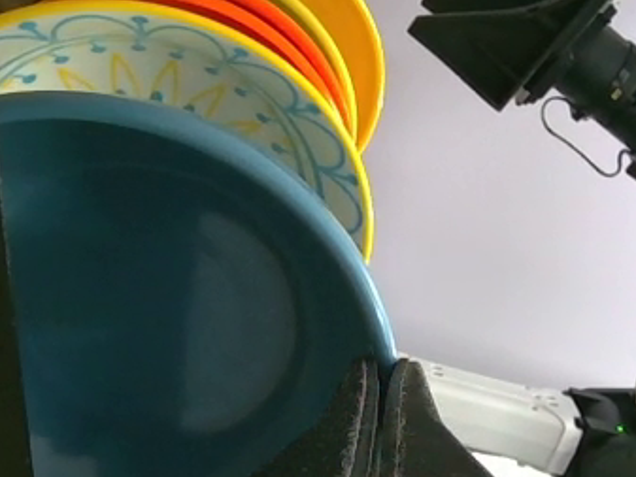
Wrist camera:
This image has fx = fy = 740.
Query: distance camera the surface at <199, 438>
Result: 181 mm.
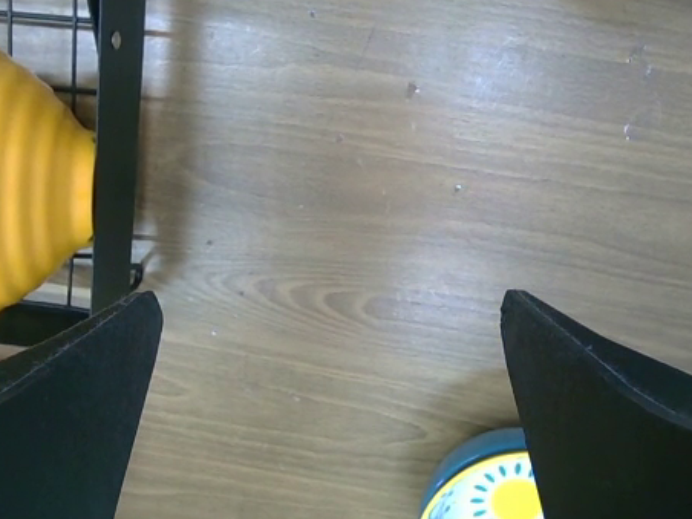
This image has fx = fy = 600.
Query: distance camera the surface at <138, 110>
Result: 310 mm.
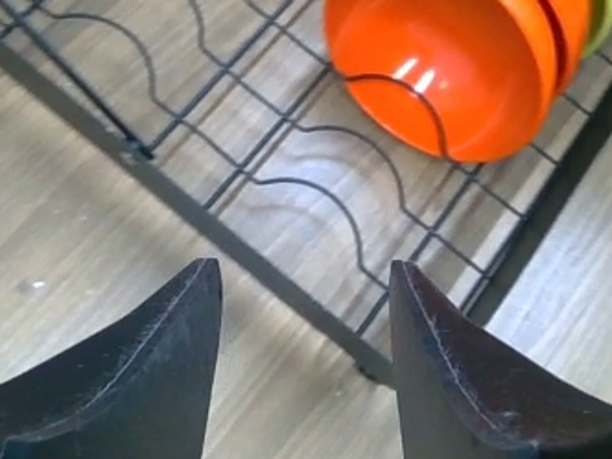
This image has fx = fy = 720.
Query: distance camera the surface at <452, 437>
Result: 71 mm.
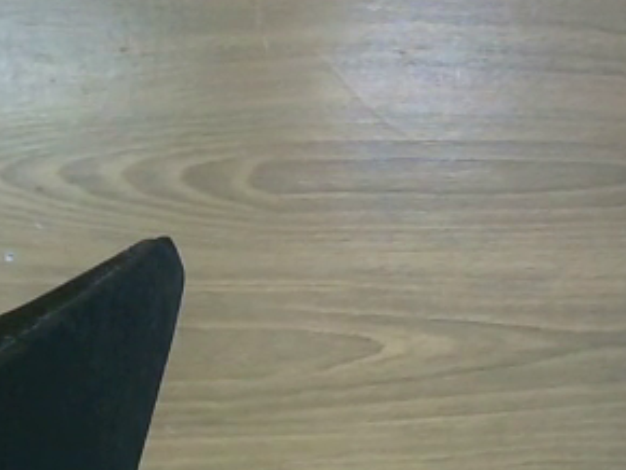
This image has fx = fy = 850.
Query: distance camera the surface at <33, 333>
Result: 108 mm.
